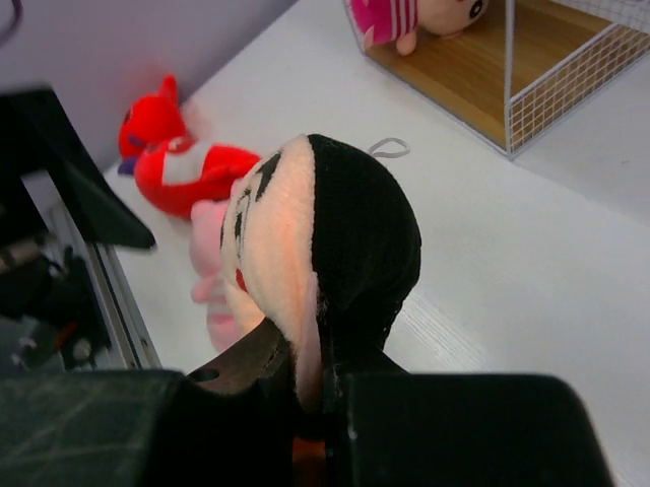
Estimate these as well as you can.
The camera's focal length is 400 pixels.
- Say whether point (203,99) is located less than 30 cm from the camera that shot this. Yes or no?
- no
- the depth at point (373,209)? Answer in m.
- It's 0.114 m away.
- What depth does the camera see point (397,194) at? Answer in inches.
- It's about 4.8 in away.
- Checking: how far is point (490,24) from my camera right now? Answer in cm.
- Approximately 50.7 cm.
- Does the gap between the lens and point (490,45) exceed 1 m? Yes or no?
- no
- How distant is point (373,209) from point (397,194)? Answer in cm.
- Somewhere around 1.3 cm.
